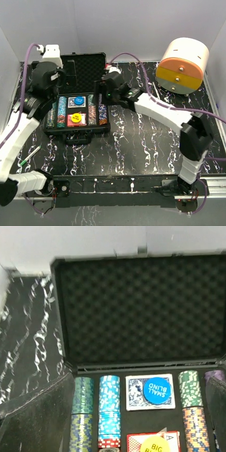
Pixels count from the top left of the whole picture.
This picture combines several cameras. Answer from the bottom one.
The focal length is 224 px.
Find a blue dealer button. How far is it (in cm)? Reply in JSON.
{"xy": [156, 390], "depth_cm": 40.8}
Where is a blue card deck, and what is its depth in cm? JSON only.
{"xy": [136, 394], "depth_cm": 42.2}
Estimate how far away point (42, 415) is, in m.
0.103
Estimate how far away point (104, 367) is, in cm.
44.7
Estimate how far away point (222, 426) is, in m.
0.117
